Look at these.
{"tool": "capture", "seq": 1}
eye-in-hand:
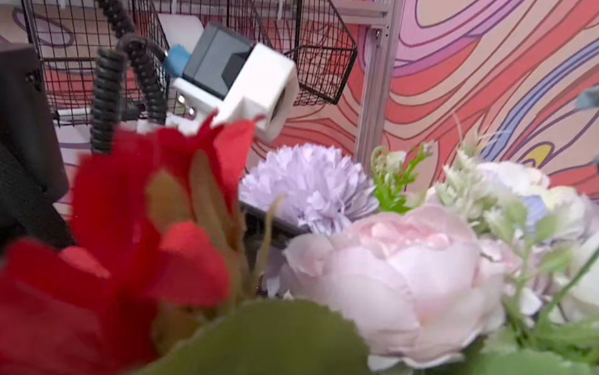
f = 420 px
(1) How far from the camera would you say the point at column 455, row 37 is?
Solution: It's about 686 mm away.
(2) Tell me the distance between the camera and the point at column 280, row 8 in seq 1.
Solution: Looks like 644 mm.
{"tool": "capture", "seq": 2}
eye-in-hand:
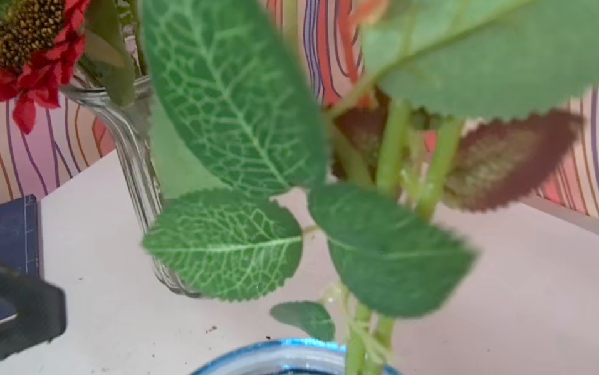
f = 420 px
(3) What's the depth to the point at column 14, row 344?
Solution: Around 132 mm.
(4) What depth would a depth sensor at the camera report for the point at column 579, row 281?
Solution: That's 376 mm.
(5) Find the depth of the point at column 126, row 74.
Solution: Estimated at 237 mm.
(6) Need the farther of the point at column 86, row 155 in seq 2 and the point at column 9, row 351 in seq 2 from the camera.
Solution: I'd go with the point at column 86, row 155 in seq 2.
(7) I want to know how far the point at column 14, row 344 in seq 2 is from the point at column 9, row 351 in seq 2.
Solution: About 3 mm, straight-line.
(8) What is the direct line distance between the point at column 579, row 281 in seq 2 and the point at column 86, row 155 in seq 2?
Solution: I get 648 mm.
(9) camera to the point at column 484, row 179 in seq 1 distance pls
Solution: Around 145 mm.
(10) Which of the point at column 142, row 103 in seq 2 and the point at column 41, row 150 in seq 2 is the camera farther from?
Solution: It would be the point at column 41, row 150 in seq 2.
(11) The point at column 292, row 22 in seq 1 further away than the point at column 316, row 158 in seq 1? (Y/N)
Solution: Y
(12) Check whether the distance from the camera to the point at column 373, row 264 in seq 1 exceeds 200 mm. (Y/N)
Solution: N
